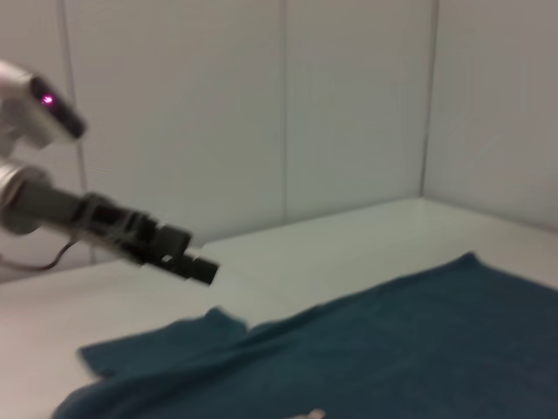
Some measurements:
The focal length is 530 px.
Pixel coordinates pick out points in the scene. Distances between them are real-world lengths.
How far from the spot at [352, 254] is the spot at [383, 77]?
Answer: About 42.7 centimetres
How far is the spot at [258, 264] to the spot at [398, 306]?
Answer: About 25.9 centimetres
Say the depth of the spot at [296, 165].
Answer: About 108.3 centimetres
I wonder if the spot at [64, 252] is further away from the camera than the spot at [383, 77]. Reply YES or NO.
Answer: NO
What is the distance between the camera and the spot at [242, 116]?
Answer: About 98.8 centimetres
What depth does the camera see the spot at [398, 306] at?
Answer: About 73.0 centimetres
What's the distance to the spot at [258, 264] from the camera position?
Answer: About 88.8 centimetres
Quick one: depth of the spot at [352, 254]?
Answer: About 92.9 centimetres
